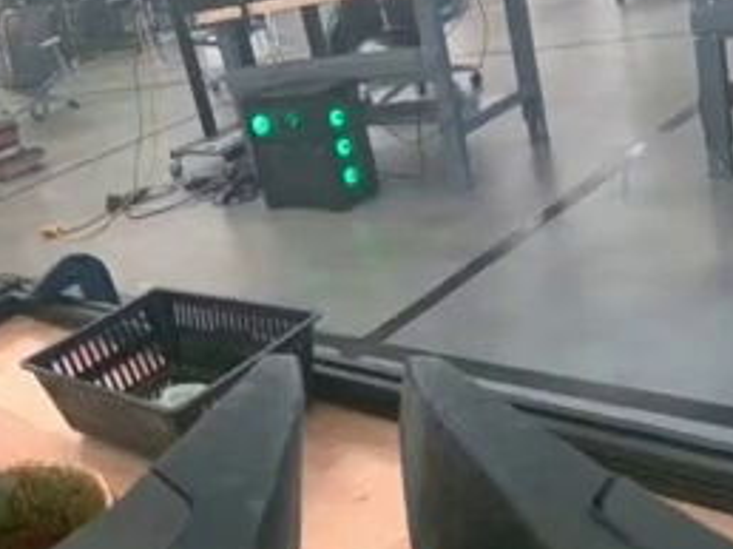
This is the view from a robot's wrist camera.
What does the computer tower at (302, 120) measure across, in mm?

About 521 millimeters.

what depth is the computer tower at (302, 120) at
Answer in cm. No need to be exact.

That's 384 centimeters.

